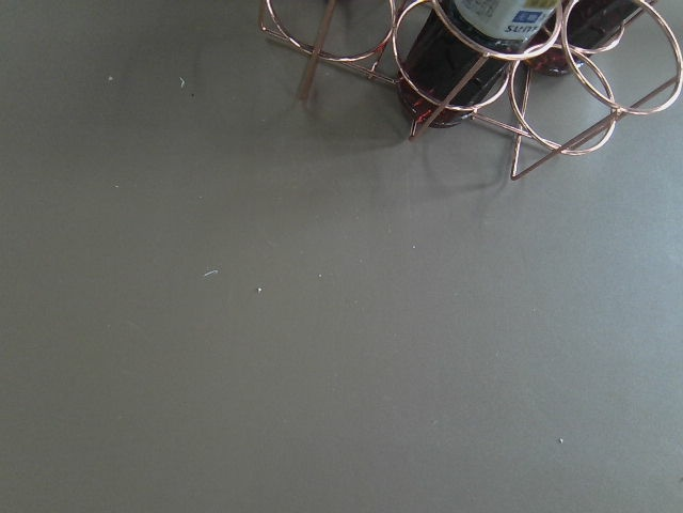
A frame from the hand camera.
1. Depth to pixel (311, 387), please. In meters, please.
0.330
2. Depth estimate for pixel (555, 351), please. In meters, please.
0.380
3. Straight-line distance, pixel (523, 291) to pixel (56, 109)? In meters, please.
0.355
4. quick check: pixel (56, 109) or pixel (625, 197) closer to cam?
pixel (56, 109)
